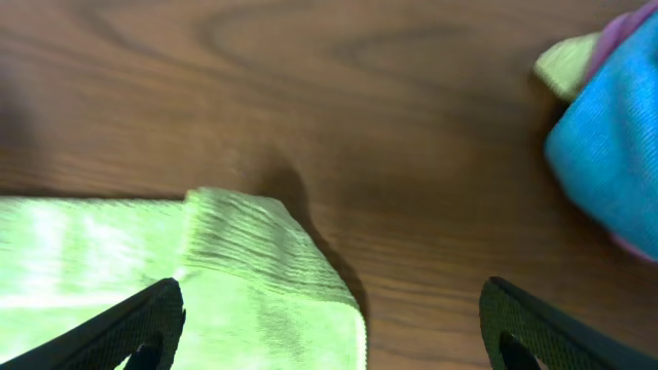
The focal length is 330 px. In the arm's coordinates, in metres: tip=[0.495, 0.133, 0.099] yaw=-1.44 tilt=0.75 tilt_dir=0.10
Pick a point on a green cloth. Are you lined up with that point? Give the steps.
Green cloth: at (87, 250)
Spot straight below the gripper: (320, 300)
Offset right in the image ≈ -0.144 m
Offset up in the image ≈ 0.028 m
Image right, in the arm's axes = (cos(yaw), sin(yaw)) = (cos(-1.44), sin(-1.44)) = (0.130, -0.991)
Image up, in the arm's axes = (-sin(yaw), cos(yaw)) = (0.991, 0.130)
Move = offset right × image right + offset up × image up = -0.144 × (0.130, -0.991) + 0.028 × (0.991, 0.130) = (0.009, 0.146) m
Target = tip + move = (0.495, 0.133) + (0.009, 0.146) = (0.504, 0.279) m
Length of the move = √(0.009² + 0.146²) = 0.146 m
Lined up (within 0.02 m)? 0.146 ≥ 0.02, so no
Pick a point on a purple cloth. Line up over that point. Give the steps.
Purple cloth: at (629, 21)
Spot straight below the gripper: (320, 300)
Offset right in the image ≈ 0.194 m
Offset up in the image ≈ 0.169 m
Image right, in the arm's axes = (cos(yaw), sin(yaw)) = (cos(-1.44), sin(-1.44)) = (0.130, -0.991)
Image up, in the arm's axes = (-sin(yaw), cos(yaw)) = (0.991, 0.130)
Move = offset right × image right + offset up × image up = 0.194 × (0.130, -0.991) + 0.169 × (0.991, 0.130) = (0.193, -0.170) m
Target = tip + move = (0.495, 0.133) + (0.193, -0.170) = (0.688, -0.037) m
Length of the move = √(0.193² + (-0.170)²) = 0.257 m
Lined up already (within 0.02 m)? 0.257 ≥ 0.02, so no
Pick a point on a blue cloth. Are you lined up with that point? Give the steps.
Blue cloth: at (601, 143)
Spot straight below the gripper: (320, 300)
Offset right in the image ≈ 0.166 m
Offset up in the image ≈ 0.089 m
Image right, in the arm's axes = (cos(yaw), sin(yaw)) = (cos(-1.44), sin(-1.44)) = (0.130, -0.991)
Image up, in the arm's axes = (-sin(yaw), cos(yaw)) = (0.991, 0.130)
Move = offset right × image right + offset up × image up = 0.166 × (0.130, -0.991) + 0.089 × (0.991, 0.130) = (0.110, -0.153) m
Target = tip + move = (0.495, 0.133) + (0.110, -0.153) = (0.605, -0.020) m
Length of the move = √(0.110² + (-0.153)²) = 0.188 m
Lined up (within 0.02 m)? 0.188 ≥ 0.02, so no
